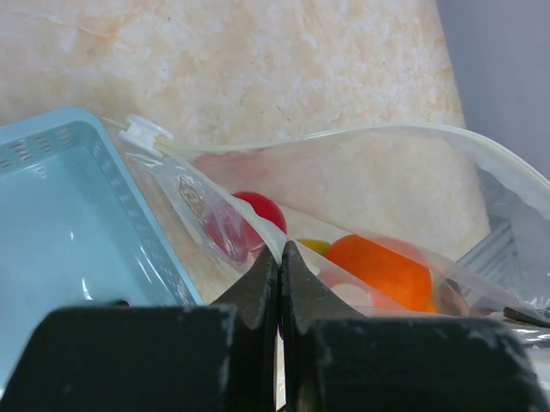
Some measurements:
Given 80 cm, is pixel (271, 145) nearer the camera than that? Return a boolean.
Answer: true
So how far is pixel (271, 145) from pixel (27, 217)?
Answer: around 24.8 cm
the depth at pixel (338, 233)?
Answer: around 45.2 cm
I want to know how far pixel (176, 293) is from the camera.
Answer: around 32.6 cm
